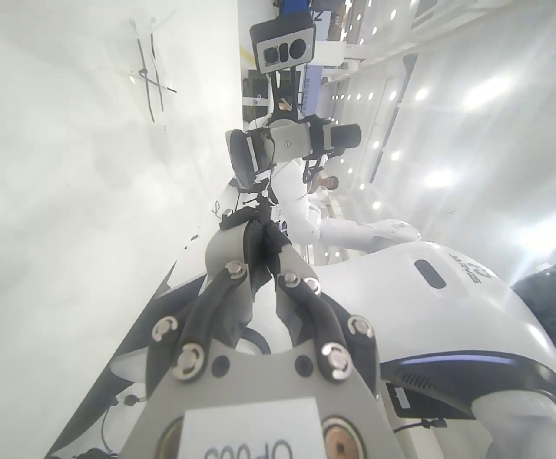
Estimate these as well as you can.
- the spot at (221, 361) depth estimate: 60 mm
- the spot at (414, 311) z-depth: 333 mm
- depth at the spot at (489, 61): 3182 mm
